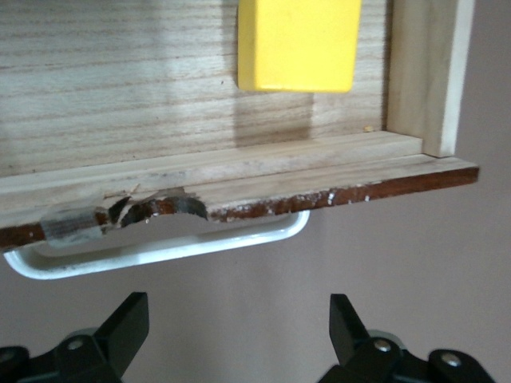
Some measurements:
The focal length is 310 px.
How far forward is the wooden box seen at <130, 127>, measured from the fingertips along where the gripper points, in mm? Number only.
22
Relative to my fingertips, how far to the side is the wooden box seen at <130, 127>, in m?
left by 0.063
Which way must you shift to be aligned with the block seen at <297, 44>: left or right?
right
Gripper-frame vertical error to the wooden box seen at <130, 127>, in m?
up by 0.100
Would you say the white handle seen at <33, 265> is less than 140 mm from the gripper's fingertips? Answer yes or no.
yes
